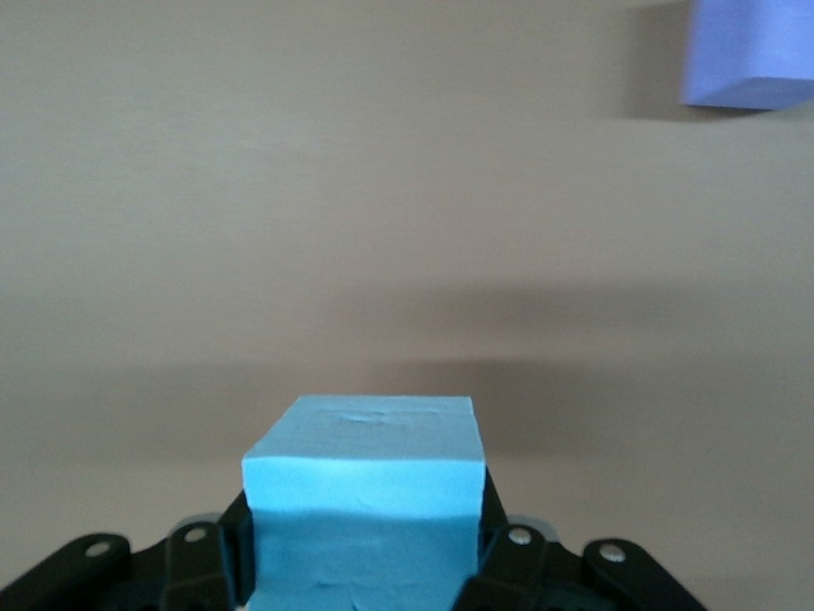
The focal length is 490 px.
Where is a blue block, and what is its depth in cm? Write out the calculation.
Position in the image: (363, 486)
Edge pixels: (248, 503), (481, 503)
Size in pixels = 481 − 248 = 233 px
True size ≈ 6.0 cm
Distance from the camera = focal length × true size ÷ size in pixels = 490 × 6.0 ÷ 233 = 12.6 cm
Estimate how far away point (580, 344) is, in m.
0.324
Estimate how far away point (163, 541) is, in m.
0.118
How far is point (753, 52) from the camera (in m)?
0.238
